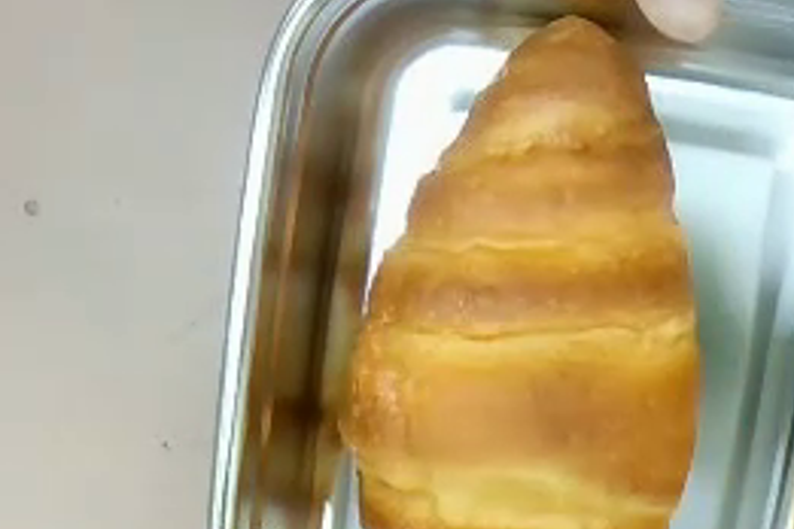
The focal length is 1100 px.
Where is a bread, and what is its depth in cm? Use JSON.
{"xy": [518, 424], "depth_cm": 18.7}
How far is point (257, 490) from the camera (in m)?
0.194
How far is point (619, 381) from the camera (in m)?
0.189
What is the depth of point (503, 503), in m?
0.190
